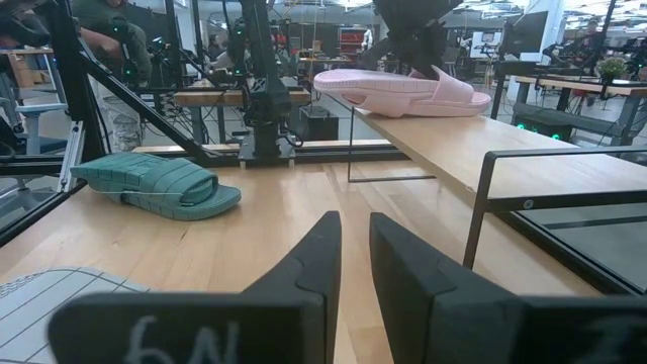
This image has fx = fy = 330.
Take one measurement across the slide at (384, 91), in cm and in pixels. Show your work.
Actual size ≈ 25.9 cm
Endpoints: (318, 91), (476, 91)
Apparent size = 476 − 318 = 158 px
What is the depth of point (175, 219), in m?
0.51
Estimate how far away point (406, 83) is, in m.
0.49
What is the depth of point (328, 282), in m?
0.06
